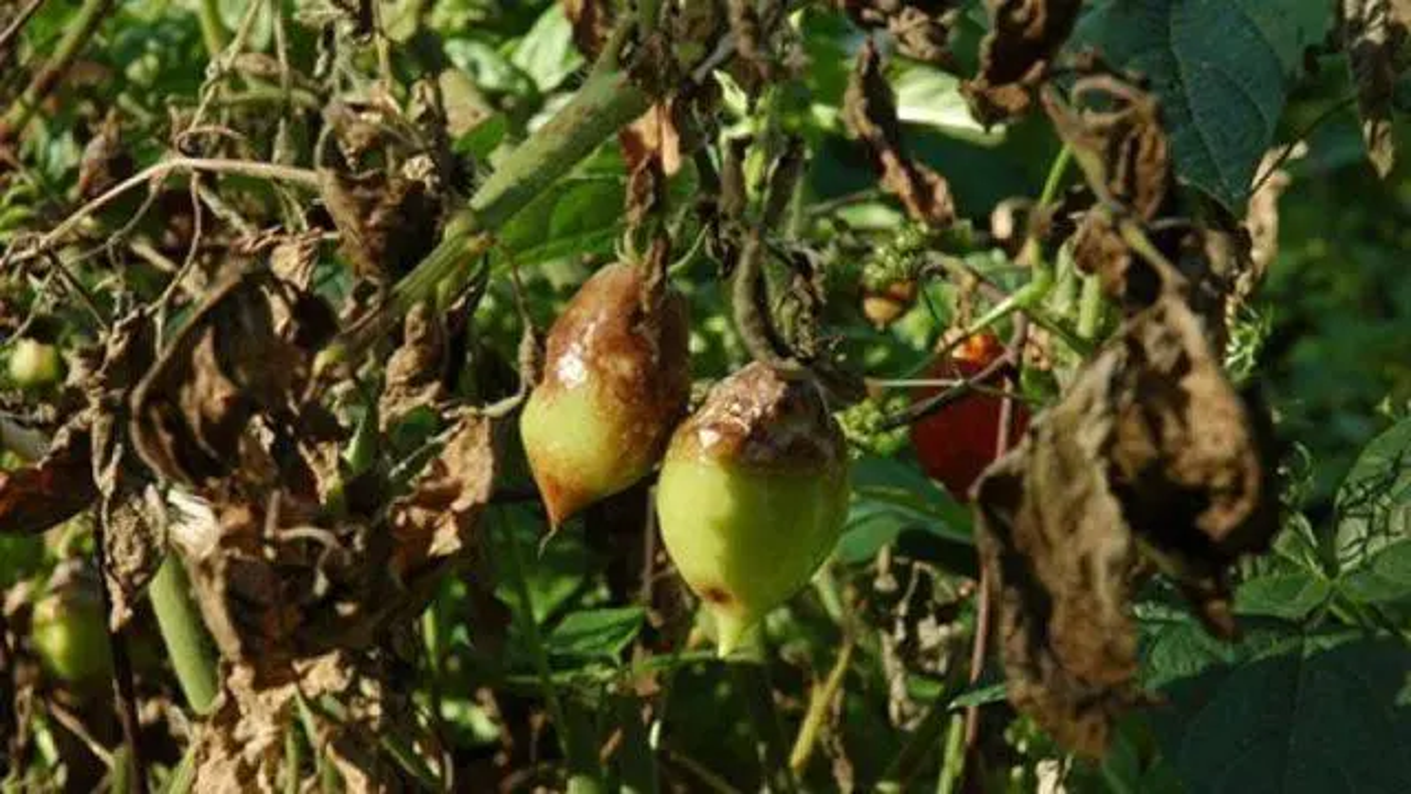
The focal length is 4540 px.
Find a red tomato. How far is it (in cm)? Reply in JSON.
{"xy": [964, 420], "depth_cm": 117.9}
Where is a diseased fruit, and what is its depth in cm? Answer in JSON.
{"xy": [752, 495], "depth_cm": 95.0}
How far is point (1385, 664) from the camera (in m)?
1.058
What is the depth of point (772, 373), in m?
0.941
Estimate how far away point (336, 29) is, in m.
1.006
